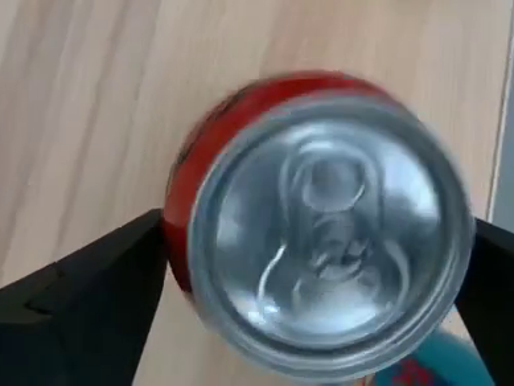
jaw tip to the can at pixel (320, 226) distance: 2.8 centimetres.
